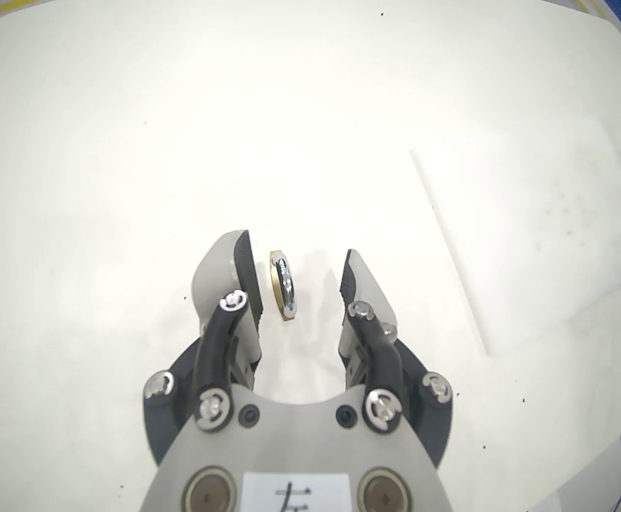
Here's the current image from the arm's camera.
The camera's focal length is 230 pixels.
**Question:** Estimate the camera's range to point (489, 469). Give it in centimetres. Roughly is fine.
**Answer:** 18

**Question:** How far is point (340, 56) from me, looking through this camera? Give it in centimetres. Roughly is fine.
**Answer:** 22

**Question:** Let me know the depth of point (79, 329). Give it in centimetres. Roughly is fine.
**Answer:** 16

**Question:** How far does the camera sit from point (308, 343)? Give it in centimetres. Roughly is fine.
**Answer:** 18

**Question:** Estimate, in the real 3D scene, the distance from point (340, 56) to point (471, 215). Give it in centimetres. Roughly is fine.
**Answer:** 20

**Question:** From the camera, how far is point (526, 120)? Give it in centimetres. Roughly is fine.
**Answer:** 24

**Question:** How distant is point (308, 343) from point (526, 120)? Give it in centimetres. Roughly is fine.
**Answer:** 33

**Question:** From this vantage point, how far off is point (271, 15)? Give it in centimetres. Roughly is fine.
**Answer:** 21

